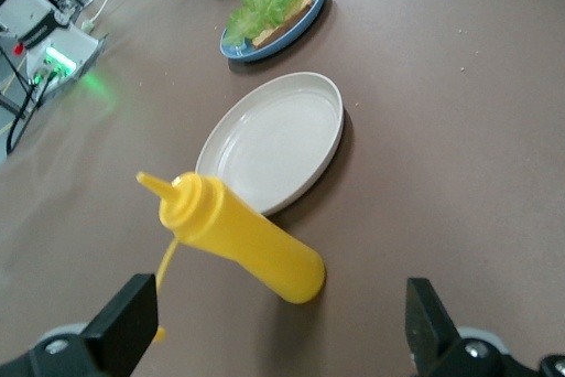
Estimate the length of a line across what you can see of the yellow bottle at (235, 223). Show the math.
Actual span ≈ 3.8 cm
Edge pixels: (213, 253), (248, 206)
Span in the image = sqrt((248 - 213)^2 + (253 - 206)^2) = 59 px
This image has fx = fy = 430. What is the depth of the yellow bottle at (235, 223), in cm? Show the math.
Distance from the camera = focal length * actual span / span in the image = 430 * 3.8 / 59 = 27.7 cm
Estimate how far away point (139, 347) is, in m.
0.135
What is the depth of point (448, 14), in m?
0.478
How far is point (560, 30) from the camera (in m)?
0.383
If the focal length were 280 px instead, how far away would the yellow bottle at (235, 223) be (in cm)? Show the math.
Distance from the camera = focal length * actual span / span in the image = 280 * 3.8 / 59 = 18.0 cm
